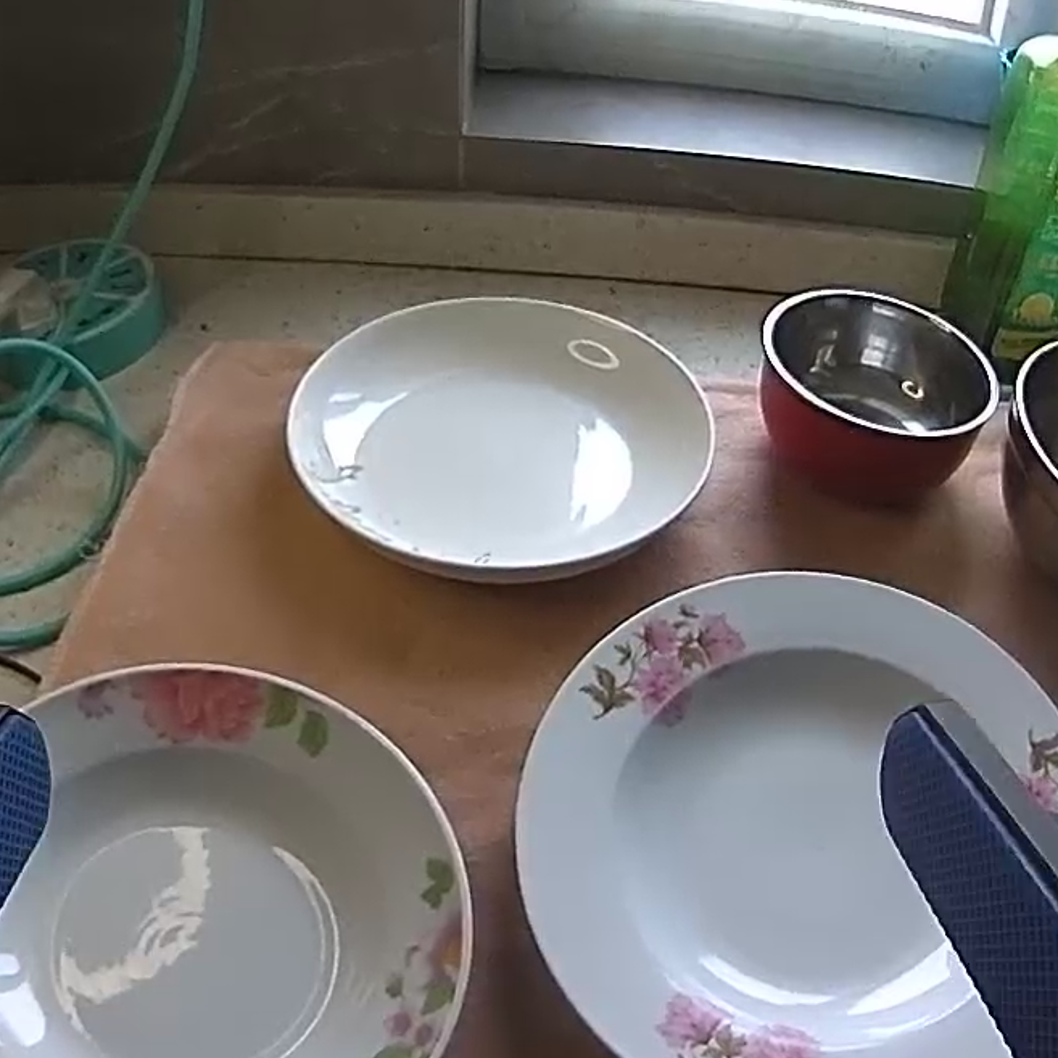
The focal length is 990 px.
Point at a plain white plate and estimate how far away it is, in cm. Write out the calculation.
Pixel: (498, 435)
Endpoints: (285, 441), (715, 441)
Apparent span = 715 − 285 = 430 px
Actual span ≈ 18.3 cm
Distance from the camera = focal length × actual span / apparent span = 990 × 18.3 / 430 = 42.1 cm
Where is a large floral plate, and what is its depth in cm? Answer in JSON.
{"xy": [793, 851], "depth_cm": 29.5}
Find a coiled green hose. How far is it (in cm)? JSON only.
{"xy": [2, 462], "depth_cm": 47.1}
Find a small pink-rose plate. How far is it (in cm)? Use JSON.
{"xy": [195, 939], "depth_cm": 27.1}
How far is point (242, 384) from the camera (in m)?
0.472
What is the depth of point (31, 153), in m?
0.604
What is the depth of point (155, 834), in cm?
29.7
